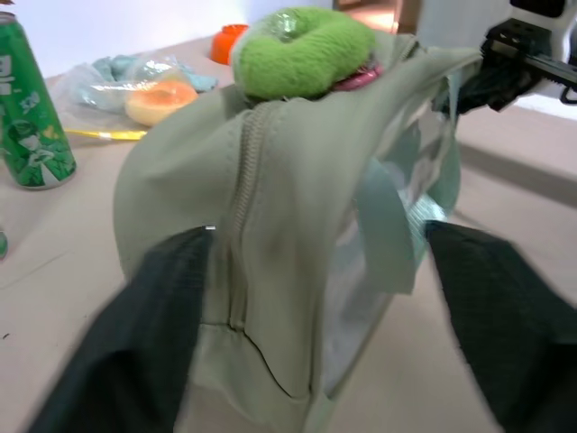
The camera is separated from pixel x=5, y=328 by 22 cm.
A straight line from pixel x=445, y=80 to pixel x=426, y=51 would be 2 cm long.
The depth of pixel x=426, y=51 is 17 cm.
Judging by eye, pixel x=293, y=253 is 11 cm from the camera.
Pixel x=5, y=328 and pixel x=293, y=253 are 22 cm apart.
Of pixel x=488, y=86 and pixel x=556, y=208, the more remote from the camera is pixel x=556, y=208.
The depth of pixel x=445, y=80 is 18 cm.
